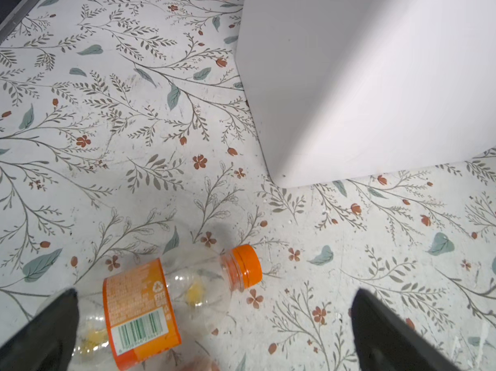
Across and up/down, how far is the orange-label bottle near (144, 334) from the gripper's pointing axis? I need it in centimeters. 4.3 to the left, 8.8 down
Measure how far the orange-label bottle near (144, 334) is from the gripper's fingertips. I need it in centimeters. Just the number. 10.8
